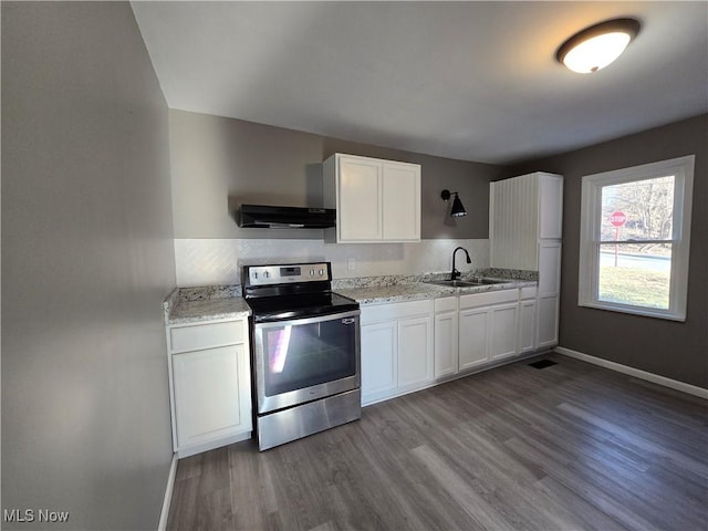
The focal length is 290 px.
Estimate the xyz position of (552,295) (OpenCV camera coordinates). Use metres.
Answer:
(2.40, 0.37, 3.51)

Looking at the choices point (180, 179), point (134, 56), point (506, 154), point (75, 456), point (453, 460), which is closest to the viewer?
point (75, 456)

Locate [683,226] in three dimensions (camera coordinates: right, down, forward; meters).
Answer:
(2.93, -0.35, 2.59)

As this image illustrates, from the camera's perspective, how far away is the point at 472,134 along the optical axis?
2.82m

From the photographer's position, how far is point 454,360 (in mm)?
2855

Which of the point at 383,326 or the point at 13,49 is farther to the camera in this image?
the point at 383,326

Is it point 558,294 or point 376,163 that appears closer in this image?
point 376,163

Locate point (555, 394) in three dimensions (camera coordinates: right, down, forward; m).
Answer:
(1.81, 1.16, 2.61)

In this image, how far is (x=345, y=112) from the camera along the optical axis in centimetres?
231

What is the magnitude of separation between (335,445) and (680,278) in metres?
3.34

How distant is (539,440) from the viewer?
201cm

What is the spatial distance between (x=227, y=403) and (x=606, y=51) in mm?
2978

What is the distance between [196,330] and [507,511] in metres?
2.00

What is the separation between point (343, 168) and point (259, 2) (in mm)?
1344

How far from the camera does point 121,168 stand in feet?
3.46

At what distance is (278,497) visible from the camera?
1.60 m

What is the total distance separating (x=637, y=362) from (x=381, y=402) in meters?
2.64

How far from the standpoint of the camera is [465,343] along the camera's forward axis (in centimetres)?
291

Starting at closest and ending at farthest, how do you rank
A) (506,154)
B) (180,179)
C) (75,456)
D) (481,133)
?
(75,456), (180,179), (481,133), (506,154)

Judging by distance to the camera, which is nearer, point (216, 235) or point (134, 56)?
point (134, 56)

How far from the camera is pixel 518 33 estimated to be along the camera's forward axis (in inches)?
57.8

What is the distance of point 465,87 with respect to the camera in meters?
1.98

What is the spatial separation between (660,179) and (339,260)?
123 inches
